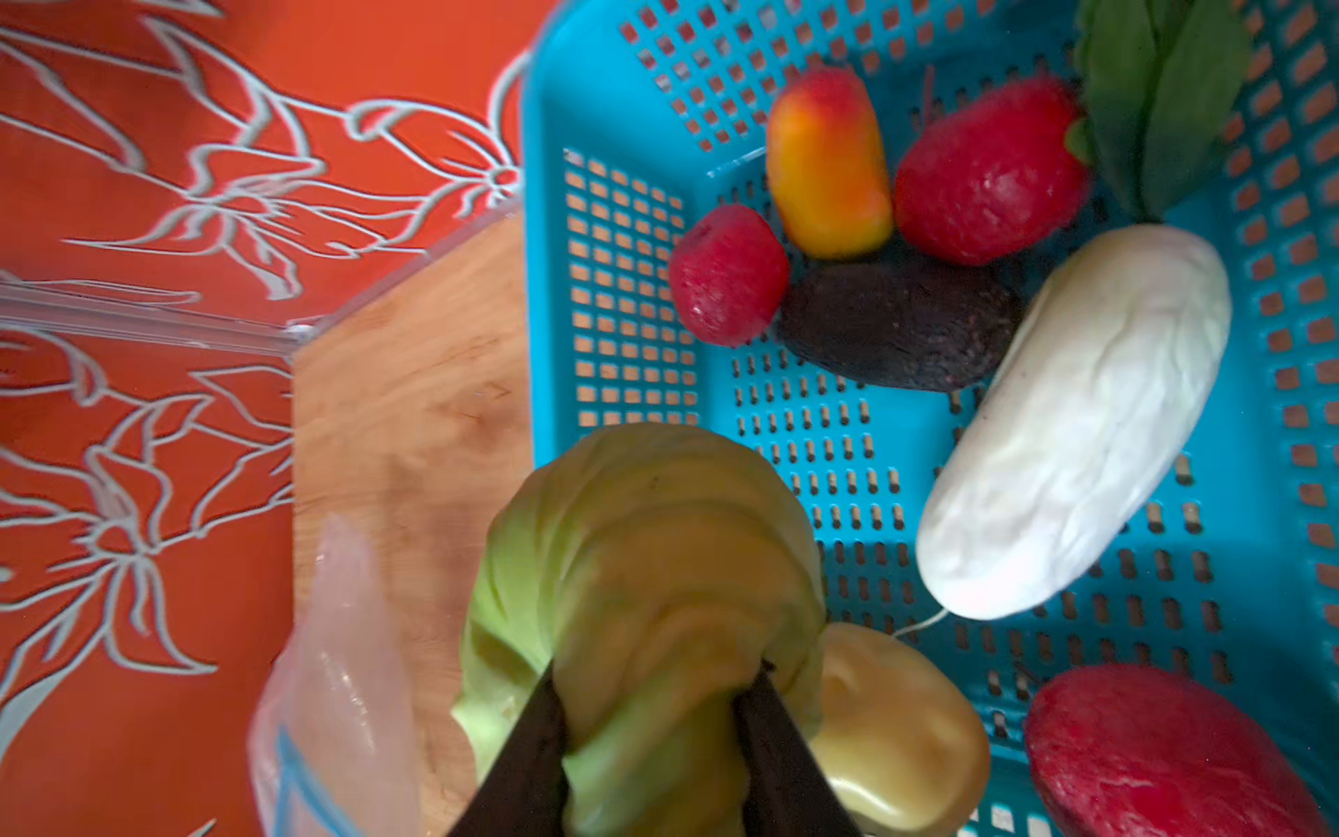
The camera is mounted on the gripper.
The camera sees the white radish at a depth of 5.6 in.
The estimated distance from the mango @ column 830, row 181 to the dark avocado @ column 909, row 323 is 2.6 in.
